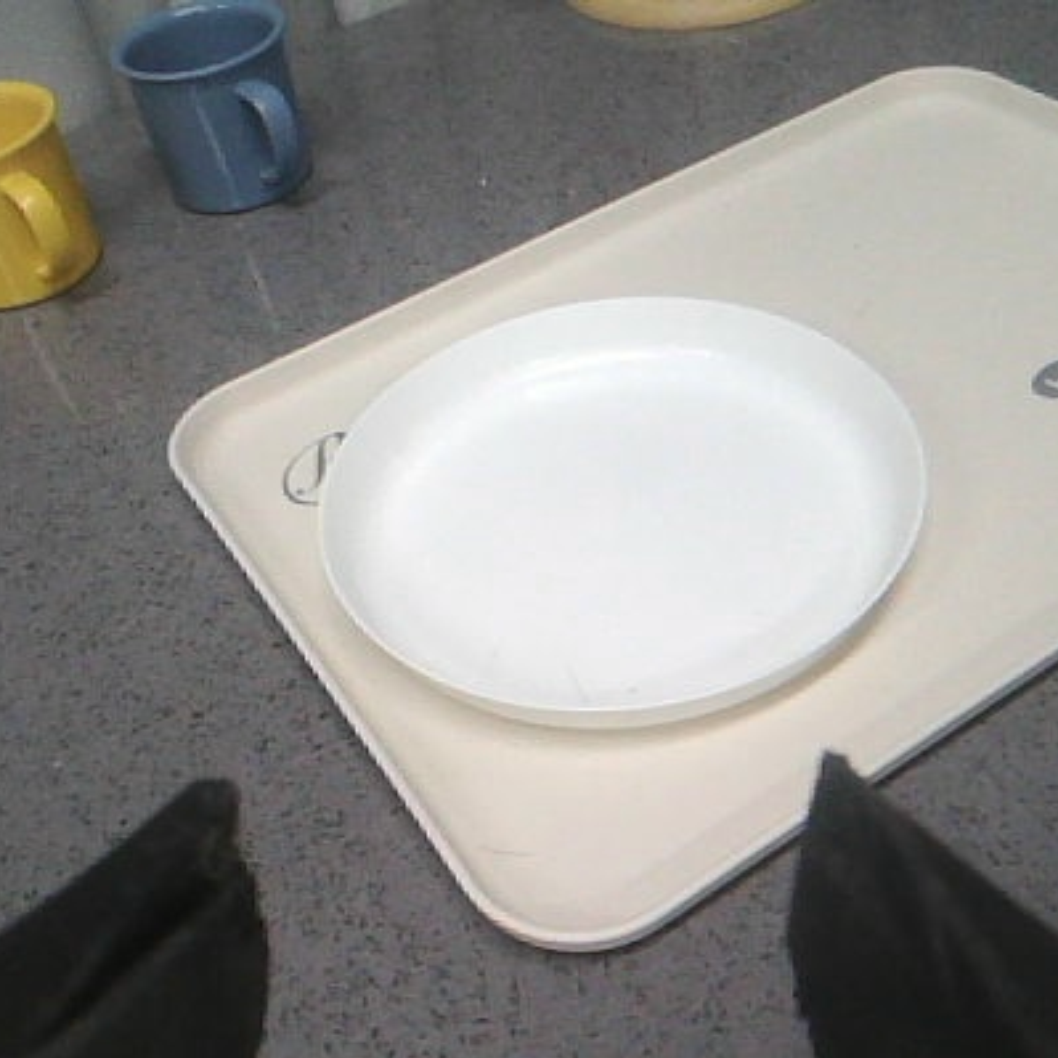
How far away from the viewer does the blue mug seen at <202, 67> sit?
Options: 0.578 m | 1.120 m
0.578 m
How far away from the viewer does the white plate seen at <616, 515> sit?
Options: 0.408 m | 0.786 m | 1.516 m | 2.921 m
0.408 m
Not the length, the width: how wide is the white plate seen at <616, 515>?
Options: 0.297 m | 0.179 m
0.179 m
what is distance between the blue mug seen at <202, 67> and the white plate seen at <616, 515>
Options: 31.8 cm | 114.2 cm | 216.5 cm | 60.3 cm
31.8 cm
